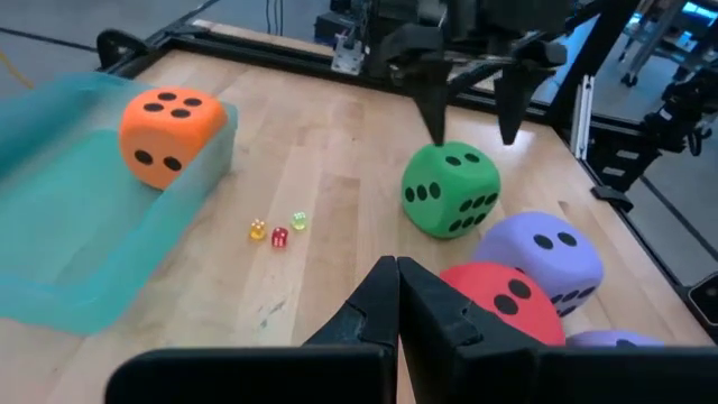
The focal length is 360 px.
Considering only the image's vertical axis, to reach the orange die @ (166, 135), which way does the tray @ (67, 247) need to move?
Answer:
up
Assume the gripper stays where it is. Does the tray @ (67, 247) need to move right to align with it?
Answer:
yes
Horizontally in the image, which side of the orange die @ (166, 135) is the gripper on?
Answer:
right
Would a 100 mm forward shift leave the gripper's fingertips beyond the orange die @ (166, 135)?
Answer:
no
